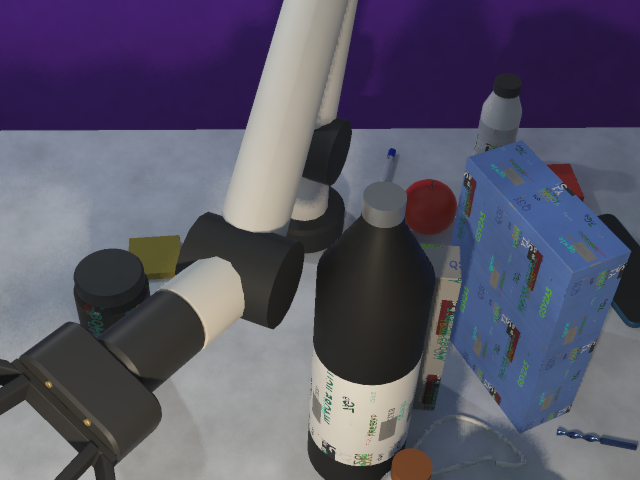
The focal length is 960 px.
Give the 3D distance separating the tile at <157, 255> and the bottle at <500, 114>. (Unit: mm) Digits only.
=> 409
is the bottle at <500, 114> nearer to camera compared to the spot at pixel <437, 369>
Yes or no?
=> No.
Guess how far the tile at <157, 255> is from the lens. (Unit: mm) Digits only.
=> 1022
Guess how far the spot at pixel <495, 168> is from the lens. (Unit: mm) Digits only.
=> 818
